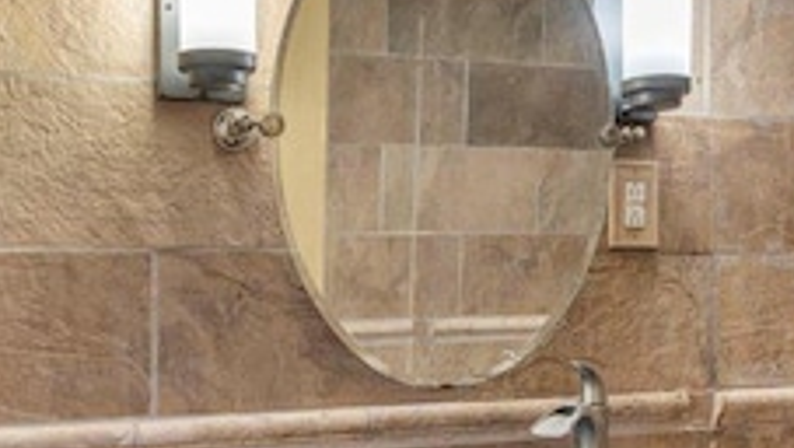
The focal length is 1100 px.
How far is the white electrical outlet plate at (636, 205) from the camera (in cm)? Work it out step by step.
Opposite edges: (634, 159), (633, 250)
True span ≈ 15.4 cm
Span in the image = √((634 - 633)² + (250 - 159)²) = 91 px
Depth = focal length · true span / span in the image = 1100 · 15.4 / 91 = 186.2 cm
